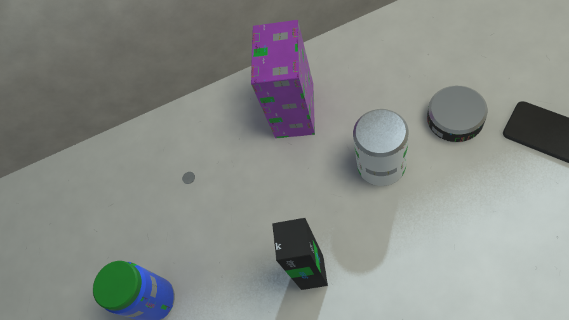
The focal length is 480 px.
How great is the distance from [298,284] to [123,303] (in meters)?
0.226

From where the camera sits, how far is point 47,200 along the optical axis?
33.04 inches

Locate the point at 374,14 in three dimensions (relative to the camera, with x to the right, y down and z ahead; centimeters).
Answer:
(16.4, -26.2, 87.6)

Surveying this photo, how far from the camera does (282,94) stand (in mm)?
687

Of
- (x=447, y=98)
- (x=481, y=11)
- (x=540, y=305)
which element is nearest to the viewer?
(x=540, y=305)

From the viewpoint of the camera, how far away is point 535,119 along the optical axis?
0.725 metres

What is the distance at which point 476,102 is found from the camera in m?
0.725

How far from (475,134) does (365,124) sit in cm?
19.2

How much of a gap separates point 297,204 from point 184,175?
0.200 meters

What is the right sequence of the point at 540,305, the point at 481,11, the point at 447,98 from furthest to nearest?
the point at 481,11 → the point at 447,98 → the point at 540,305

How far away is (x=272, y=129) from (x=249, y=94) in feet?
0.361

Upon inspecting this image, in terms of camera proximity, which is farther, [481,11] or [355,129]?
[481,11]

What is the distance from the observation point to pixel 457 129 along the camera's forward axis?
0.713m

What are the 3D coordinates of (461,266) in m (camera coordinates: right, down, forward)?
(0.242, 0.146, 0.664)

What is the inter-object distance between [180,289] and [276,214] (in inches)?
7.17

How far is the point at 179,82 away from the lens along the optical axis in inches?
44.33

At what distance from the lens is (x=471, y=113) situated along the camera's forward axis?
0.720m

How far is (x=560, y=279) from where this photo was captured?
63.4 cm

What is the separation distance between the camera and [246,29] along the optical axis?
1.065 m

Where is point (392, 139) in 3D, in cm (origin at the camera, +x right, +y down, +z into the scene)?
(14.3, -2.7, 64.4)

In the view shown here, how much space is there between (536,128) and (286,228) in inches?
16.82

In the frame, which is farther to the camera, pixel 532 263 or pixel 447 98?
pixel 447 98
